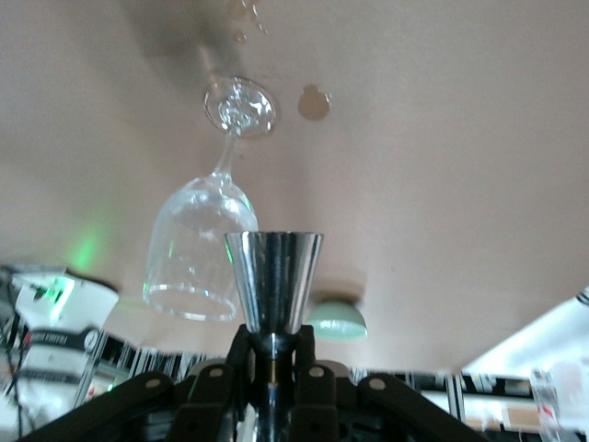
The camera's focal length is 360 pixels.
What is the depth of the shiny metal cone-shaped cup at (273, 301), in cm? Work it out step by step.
Real size ≈ 4.8 cm
Opposite edges: (273, 232), (273, 357)
Size in the image = 357 - 232 = 125 px
Distance from the camera = focal length × real size / size in the image = 360 × 4.8 / 125 = 13.8 cm
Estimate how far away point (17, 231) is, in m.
0.62
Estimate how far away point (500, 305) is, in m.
0.69
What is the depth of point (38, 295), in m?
0.75
